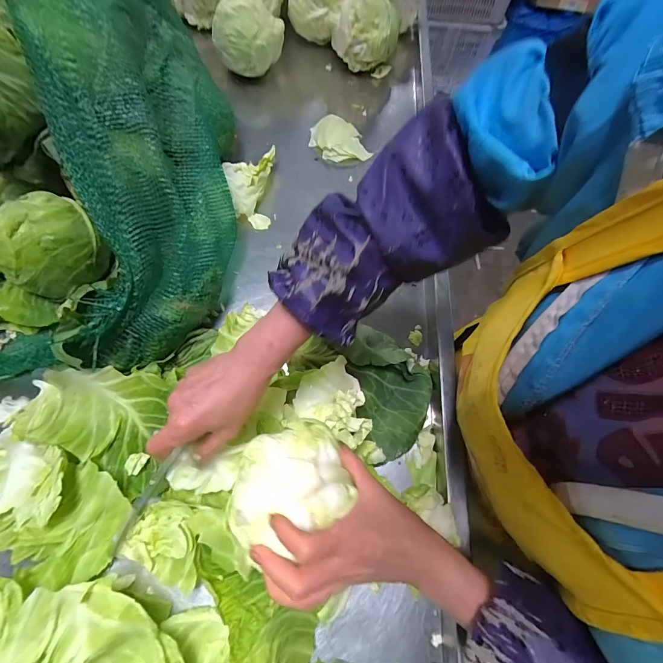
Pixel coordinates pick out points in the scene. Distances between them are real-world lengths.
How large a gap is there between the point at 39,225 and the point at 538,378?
52.8 centimetres

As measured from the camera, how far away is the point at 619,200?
17.2 cm

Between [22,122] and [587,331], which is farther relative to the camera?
[22,122]

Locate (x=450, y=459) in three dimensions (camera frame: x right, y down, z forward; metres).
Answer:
(0.134, 0.145, 0.392)

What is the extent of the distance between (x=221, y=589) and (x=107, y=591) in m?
0.103

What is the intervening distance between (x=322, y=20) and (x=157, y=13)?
14.49 inches

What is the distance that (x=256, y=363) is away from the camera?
0.969ft

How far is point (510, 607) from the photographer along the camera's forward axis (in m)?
0.233

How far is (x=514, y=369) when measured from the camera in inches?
8.70

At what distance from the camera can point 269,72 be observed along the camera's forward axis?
68.3cm

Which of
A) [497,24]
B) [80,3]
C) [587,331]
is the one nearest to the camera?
[587,331]

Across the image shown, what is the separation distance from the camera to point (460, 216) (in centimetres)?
23.2

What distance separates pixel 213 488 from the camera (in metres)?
0.353

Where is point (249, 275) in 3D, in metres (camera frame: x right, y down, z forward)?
(-0.123, -0.085, 0.522)

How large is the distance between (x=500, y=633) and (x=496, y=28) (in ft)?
9.334

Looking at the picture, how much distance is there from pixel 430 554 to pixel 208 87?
65.6 centimetres

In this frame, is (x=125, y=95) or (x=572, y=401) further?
(x=125, y=95)

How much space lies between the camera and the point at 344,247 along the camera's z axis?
0.262m

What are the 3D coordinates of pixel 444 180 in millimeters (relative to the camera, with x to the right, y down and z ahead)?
(73, -97, 224)

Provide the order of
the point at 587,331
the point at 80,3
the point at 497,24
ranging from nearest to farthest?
the point at 587,331 < the point at 80,3 < the point at 497,24

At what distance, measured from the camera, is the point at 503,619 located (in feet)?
0.756

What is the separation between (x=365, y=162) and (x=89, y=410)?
574 millimetres

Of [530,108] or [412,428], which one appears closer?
[530,108]
